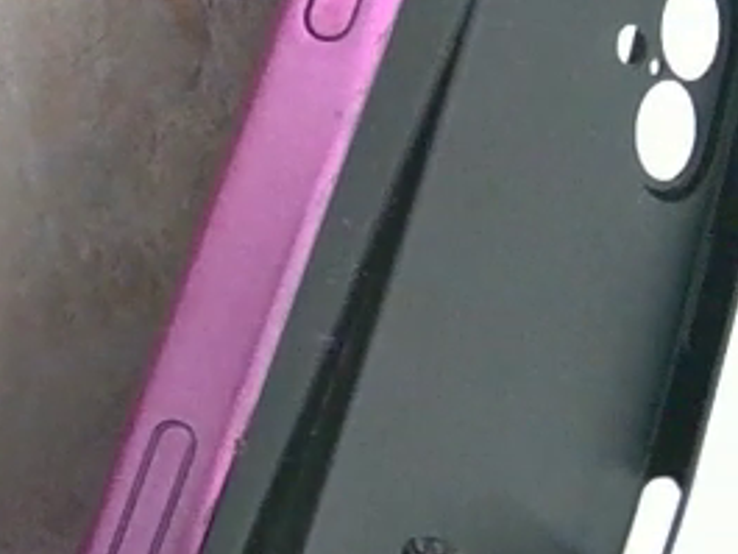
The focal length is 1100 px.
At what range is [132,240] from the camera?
105 mm

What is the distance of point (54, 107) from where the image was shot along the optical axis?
0.288ft

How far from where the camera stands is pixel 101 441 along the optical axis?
0.11m

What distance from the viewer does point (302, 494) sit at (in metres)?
0.15

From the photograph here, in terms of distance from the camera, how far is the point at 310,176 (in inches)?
2.76

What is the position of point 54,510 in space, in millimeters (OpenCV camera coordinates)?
(-31, 23, 107)

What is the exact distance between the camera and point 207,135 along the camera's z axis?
111 mm

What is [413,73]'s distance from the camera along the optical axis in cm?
14.5

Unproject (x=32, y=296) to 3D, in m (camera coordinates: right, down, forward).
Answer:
(-0.029, 0.002, 0.093)

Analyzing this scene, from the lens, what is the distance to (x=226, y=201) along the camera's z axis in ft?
0.23

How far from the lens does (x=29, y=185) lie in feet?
0.29

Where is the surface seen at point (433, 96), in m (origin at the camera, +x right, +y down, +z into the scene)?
(0.008, -0.024, 0.148)
